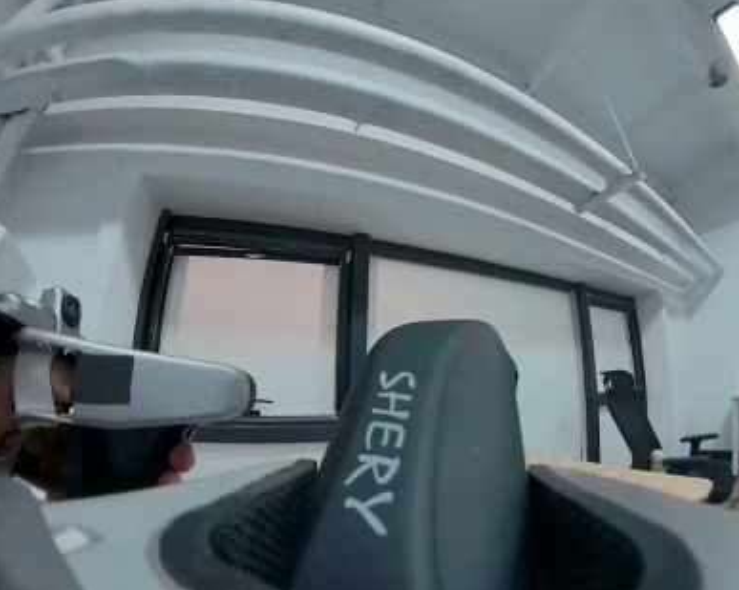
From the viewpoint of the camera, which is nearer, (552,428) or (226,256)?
(226,256)

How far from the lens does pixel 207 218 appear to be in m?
1.291

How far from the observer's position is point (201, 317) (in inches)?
48.33

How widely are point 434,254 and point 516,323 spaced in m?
0.714

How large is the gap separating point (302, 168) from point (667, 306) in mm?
3207

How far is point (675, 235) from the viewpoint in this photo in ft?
5.149

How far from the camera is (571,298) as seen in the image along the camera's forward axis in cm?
193.9

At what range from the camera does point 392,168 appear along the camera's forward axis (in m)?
1.289

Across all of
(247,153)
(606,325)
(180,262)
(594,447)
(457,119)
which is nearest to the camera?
(457,119)

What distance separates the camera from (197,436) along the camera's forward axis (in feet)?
3.352

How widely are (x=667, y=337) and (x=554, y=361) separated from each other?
4.453 feet

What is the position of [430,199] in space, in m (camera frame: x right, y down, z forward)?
(0.276, -0.451, 1.311)

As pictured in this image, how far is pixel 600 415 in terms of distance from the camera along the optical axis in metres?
1.676

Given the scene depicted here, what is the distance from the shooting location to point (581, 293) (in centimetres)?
186.4

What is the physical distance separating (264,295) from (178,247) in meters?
0.450

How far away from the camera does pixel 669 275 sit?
1.989 m

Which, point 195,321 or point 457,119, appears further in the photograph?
point 195,321

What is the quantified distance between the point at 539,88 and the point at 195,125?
2.435m

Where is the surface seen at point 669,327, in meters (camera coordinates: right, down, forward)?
(2.741, 0.236, 1.806)

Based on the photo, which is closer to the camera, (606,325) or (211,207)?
(211,207)

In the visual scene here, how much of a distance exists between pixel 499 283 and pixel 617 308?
143.8 cm

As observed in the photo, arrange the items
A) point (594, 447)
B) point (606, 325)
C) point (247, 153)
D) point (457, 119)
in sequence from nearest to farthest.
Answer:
point (457, 119), point (247, 153), point (594, 447), point (606, 325)

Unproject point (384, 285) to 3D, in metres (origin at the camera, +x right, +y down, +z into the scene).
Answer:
(0.077, -0.050, 1.500)
